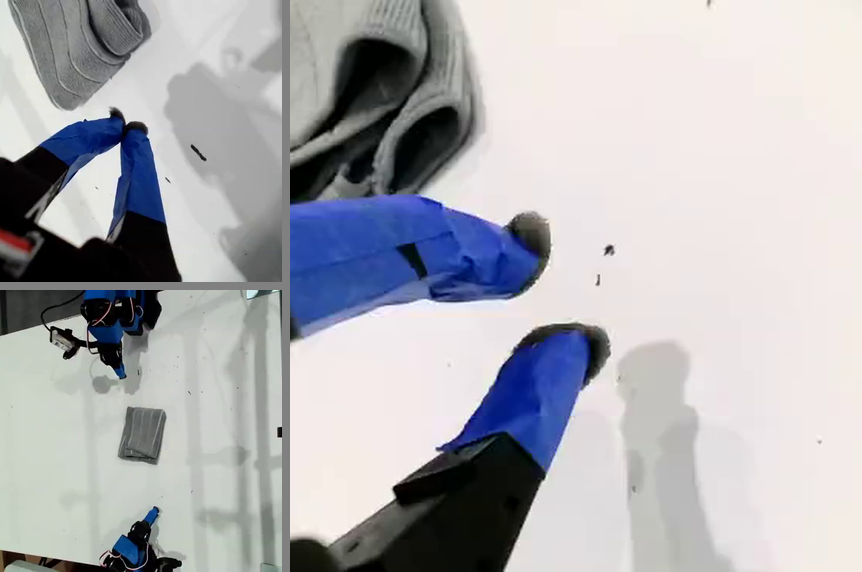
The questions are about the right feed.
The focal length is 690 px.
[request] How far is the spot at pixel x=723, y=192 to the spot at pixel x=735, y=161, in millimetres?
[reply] 6 mm.
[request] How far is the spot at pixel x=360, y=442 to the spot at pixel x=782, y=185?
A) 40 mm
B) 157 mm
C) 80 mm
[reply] B
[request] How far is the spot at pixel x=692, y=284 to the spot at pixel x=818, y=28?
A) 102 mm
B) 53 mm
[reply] B
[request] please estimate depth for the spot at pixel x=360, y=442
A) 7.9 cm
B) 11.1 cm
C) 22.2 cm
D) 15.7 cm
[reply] C
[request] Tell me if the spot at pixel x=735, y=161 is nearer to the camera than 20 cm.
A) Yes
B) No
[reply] A
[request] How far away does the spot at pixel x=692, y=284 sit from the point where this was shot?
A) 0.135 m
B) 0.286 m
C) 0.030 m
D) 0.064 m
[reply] A
